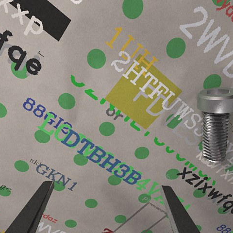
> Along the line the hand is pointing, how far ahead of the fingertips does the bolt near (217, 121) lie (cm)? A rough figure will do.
Approximately 3 cm.
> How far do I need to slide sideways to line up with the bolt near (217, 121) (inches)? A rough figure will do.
From here, 4 in right.
